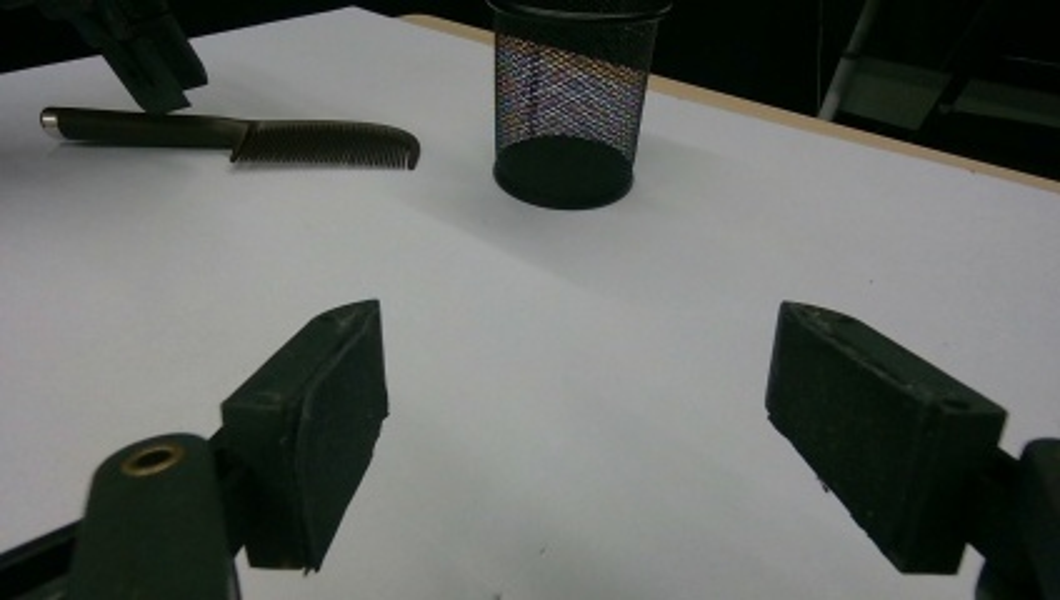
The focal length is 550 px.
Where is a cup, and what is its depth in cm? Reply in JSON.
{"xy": [576, 43], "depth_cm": 24.0}
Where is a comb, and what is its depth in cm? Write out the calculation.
Position in the image: (311, 143)
Opposite edges: (42, 129), (417, 147)
Size in pixels = sqrt((417 - 42)^2 + (147 - 129)^2) = 375 px
Real size ≈ 21.6 cm
Depth = focal length * real size / size in pixels = 550 * 21.6 / 375 = 31.7 cm
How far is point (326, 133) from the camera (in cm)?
34.1
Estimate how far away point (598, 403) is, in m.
0.197
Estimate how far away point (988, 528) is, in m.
0.063
